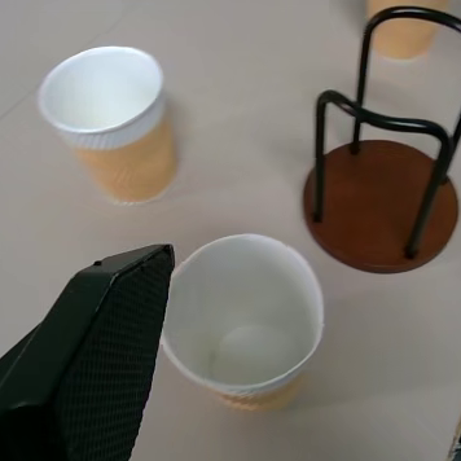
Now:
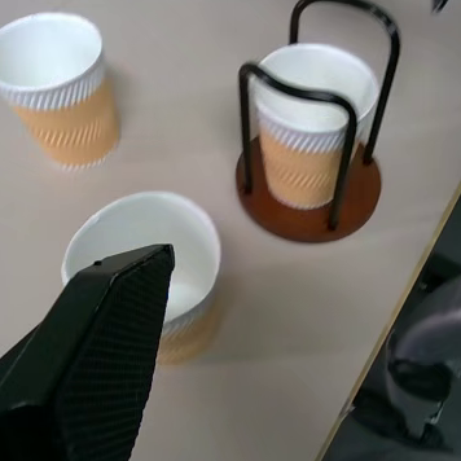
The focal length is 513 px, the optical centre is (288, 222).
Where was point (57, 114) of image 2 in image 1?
[118, 154]
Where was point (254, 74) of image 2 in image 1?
[333, 102]
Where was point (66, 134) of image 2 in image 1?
[126, 172]
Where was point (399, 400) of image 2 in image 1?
hidden
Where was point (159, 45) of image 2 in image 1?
[206, 69]
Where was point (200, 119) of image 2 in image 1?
[257, 144]
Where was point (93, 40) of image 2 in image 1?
[153, 76]
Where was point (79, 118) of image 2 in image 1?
[140, 156]
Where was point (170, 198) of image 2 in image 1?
[254, 243]
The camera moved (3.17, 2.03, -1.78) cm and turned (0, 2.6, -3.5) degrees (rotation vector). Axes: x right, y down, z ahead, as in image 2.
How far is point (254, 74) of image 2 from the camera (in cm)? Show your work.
Same point in image 1: (333, 102)
Lens distortion: small
Without the rotation = (333, 102) rotated by (0, -2.6, 3.5) degrees = (317, 105)
Parallax in x = 317 - 254 = 63 px
Pixels from centre = 317 - 288 = 29 px
Depth = (focal length × move right - pixels from centre × move ahead) / parallax = (513 × 3.17 - 29 × (-1.78)) / 63 = (1626.21 - (-51.62)) / 63 = 1677.83 / 63 = 26.6 cm
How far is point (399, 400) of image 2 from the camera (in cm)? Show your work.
Same point in image 1: hidden, so can't triangulate
Estimated depth ≈ 80.6 cm
